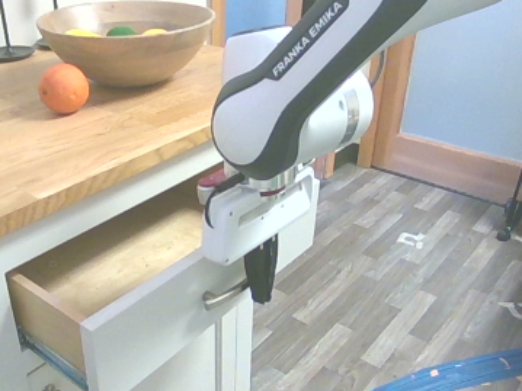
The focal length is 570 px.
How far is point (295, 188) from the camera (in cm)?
74.0
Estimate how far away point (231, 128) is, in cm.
52.3
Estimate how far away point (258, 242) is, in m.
0.695
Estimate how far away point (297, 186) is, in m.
0.742
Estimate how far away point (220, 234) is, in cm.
63.7
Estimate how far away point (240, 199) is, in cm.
64.9
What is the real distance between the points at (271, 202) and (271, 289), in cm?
12.8
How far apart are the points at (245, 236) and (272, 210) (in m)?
0.059
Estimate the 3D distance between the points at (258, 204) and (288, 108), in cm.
21.2
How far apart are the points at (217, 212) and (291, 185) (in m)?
0.141
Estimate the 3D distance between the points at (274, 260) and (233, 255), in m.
0.105
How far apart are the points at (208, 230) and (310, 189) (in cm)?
18.5
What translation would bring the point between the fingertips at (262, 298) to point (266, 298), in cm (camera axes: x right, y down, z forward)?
0.4, -0.2, -1.2
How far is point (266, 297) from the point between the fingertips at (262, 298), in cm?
1.4
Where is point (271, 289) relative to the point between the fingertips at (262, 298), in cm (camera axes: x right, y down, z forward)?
1.1, -1.3, -0.8
